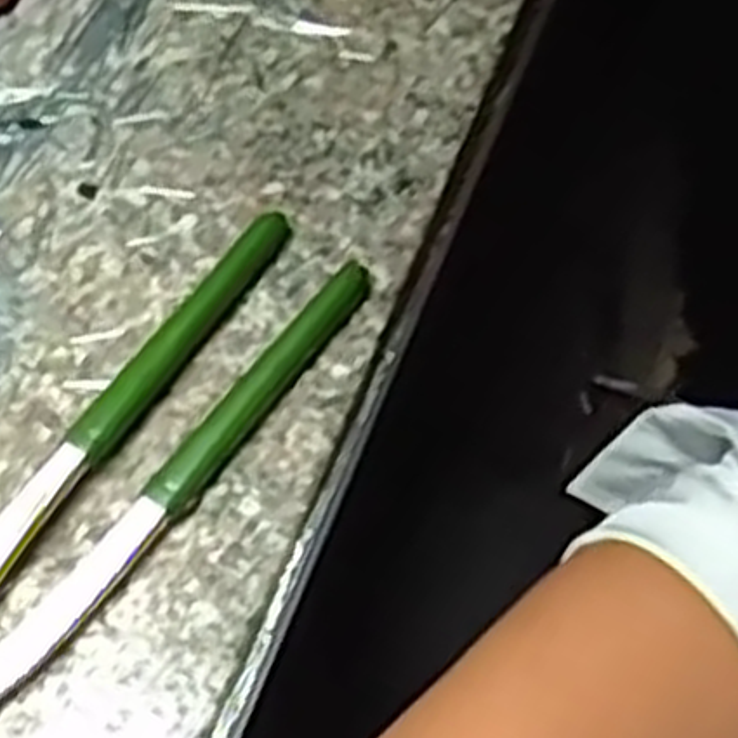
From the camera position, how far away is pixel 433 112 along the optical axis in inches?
18.14

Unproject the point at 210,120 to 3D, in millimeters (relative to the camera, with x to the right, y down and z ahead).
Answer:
(-52, -82, 461)

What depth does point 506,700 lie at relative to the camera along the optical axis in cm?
31.1

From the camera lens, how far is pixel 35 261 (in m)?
0.432

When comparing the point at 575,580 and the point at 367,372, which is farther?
the point at 367,372

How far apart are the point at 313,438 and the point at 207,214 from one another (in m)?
0.086

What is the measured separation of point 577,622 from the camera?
323 mm

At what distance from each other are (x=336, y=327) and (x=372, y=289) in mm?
18

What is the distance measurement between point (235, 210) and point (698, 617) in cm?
20.2

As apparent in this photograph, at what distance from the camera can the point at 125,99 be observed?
463 millimetres

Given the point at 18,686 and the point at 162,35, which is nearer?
the point at 18,686

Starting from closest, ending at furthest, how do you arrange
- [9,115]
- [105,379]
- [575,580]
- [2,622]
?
[575,580], [2,622], [105,379], [9,115]

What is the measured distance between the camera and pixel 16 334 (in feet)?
1.375

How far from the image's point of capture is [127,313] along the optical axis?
0.424 metres

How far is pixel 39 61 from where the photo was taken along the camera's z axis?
1.541ft

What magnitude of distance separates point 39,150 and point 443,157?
0.132 meters

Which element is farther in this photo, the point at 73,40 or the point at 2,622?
the point at 73,40

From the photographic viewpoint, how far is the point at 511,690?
0.313 meters

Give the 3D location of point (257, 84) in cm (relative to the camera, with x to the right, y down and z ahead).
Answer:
(-3.7, -9.5, 46.7)

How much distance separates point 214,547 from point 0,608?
6.2 cm

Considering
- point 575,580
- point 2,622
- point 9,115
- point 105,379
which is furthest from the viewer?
point 9,115

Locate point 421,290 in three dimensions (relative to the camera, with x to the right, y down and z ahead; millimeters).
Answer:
(16, -25, 444)
